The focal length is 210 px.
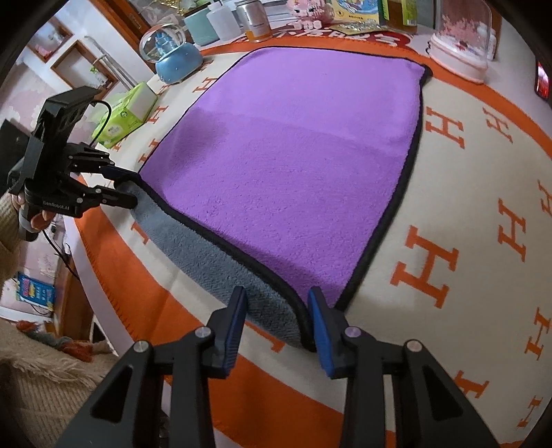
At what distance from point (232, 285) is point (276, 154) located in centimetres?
11.4

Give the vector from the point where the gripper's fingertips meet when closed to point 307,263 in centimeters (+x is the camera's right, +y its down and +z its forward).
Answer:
(2.0, -1.9, 1.1)

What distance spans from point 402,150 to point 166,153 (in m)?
0.261

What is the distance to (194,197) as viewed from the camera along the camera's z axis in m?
0.187

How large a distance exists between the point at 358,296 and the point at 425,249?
60 mm

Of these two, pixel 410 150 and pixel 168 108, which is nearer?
pixel 410 150

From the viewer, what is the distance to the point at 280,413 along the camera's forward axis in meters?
0.115

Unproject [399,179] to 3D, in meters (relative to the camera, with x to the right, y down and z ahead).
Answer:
(0.093, -0.043, 0.137)

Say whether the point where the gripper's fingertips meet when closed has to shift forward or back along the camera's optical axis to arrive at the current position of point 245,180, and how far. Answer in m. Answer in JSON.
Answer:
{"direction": "forward", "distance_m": 0.046}

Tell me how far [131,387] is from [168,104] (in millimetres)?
407

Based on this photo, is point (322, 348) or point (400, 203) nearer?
point (322, 348)

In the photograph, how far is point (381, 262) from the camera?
12.9 cm

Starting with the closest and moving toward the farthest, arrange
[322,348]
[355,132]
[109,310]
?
[322,348] → [355,132] → [109,310]

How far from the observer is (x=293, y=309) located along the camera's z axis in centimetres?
11.0

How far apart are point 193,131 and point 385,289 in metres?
0.261

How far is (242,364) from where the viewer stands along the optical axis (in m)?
0.134

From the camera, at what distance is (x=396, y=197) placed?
134 mm

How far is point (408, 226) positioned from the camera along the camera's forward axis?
0.129 m

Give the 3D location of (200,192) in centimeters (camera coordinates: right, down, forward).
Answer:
(-7.1, -4.1, 18.6)

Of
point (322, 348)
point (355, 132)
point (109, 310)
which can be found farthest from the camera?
point (109, 310)

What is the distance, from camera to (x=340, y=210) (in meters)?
0.144

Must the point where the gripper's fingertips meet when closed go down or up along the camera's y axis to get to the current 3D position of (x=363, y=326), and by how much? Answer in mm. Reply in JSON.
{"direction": "down", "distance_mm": 22}

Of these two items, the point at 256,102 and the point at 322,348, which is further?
the point at 256,102

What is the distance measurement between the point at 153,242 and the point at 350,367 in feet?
0.640

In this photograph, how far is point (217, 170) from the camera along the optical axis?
0.188 m

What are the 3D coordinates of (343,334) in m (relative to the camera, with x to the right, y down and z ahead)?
(0.026, 0.039, 0.075)

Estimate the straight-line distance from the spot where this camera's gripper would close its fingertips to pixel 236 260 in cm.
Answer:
3.6
